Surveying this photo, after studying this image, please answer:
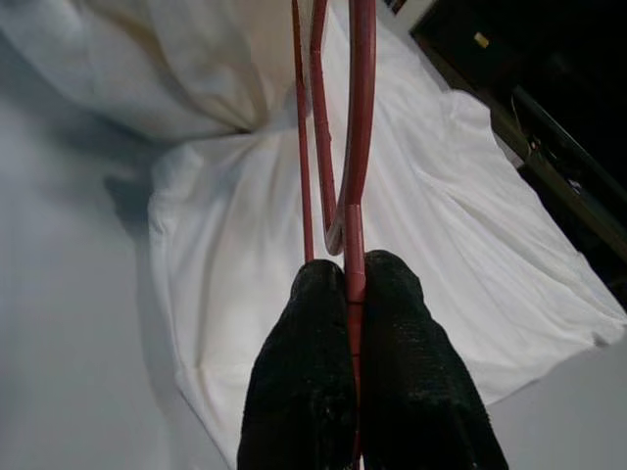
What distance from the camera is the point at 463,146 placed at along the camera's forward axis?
1.880 ft

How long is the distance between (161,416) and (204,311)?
50mm

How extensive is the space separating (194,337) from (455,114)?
1.833 feet

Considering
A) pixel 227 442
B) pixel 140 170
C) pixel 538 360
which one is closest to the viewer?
pixel 227 442

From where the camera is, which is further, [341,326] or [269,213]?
[269,213]

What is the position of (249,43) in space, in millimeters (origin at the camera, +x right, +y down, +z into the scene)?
(-34, -102, 213)

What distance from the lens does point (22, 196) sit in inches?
7.28

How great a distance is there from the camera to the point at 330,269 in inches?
3.39

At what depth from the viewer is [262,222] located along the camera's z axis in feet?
0.831

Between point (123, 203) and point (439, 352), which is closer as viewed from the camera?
point (439, 352)

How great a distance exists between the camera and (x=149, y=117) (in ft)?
0.790

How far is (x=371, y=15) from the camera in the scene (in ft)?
0.233

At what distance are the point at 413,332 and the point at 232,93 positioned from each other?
8.12 inches

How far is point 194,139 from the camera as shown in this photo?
258 millimetres

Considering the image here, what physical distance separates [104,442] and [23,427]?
0.026 meters

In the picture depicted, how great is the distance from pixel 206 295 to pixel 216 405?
5.3 cm

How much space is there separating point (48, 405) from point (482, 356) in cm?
28.3

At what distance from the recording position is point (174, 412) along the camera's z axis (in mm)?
163

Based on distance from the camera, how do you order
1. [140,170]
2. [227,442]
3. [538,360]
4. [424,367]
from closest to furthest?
[424,367], [227,442], [140,170], [538,360]

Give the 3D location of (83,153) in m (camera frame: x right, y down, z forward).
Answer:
(-0.126, -0.044, 0.216)

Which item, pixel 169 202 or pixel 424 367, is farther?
pixel 169 202

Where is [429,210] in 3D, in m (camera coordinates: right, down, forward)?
(0.113, -0.021, 0.383)

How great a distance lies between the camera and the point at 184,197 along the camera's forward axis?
8.81 inches
